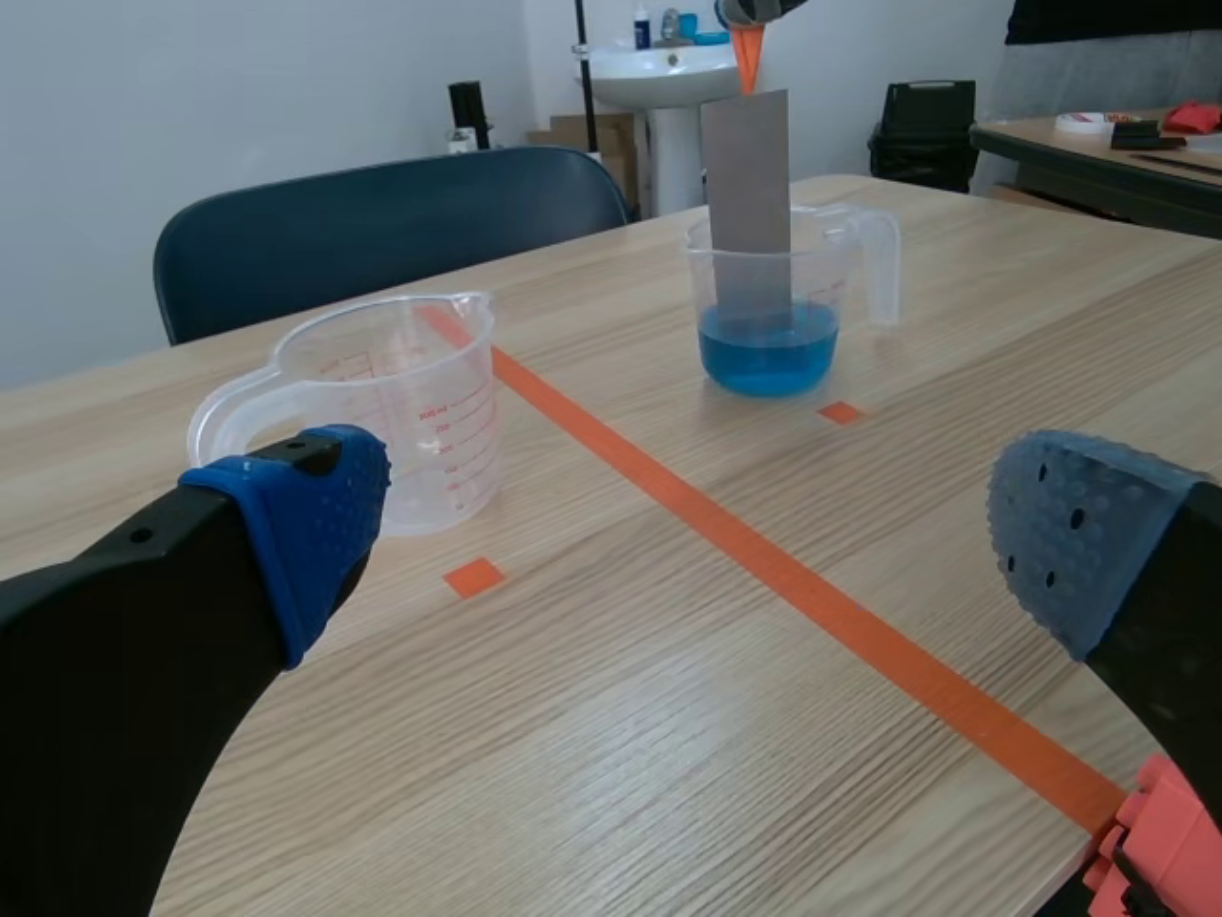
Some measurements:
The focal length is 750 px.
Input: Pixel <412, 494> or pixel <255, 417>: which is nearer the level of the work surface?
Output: pixel <412, 494>
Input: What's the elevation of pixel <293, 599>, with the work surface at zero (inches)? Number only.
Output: 5.7
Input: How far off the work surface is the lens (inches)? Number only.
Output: 8.1
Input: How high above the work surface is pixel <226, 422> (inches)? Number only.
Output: 2.9
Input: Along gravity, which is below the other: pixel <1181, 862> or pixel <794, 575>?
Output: pixel <794, 575>
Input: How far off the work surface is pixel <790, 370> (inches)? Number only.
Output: 0.8
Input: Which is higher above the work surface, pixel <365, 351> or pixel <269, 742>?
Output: pixel <365, 351>
